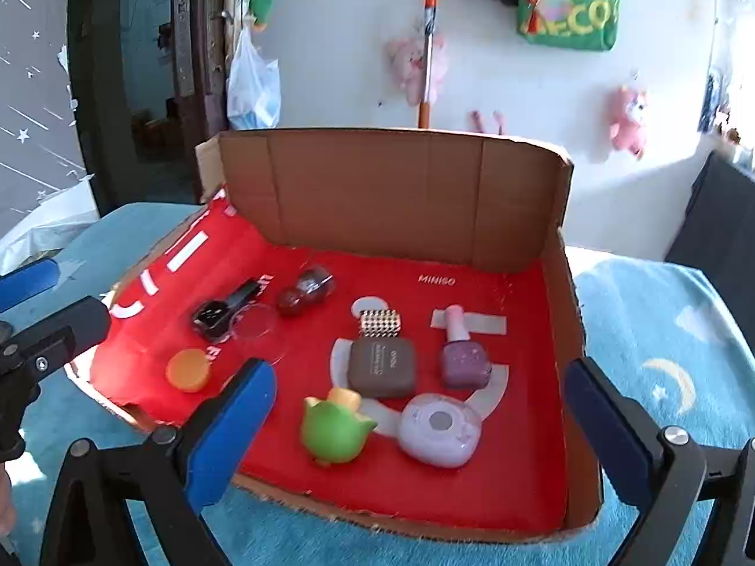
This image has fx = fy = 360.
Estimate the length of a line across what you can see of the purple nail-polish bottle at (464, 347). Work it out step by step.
True size ~ 2.9 cm
Endpoints: (443, 347), (482, 347)
Apparent size = 482 - 443 = 39 px
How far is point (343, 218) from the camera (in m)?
0.35
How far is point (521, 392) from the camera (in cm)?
23.9
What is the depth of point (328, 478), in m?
0.18
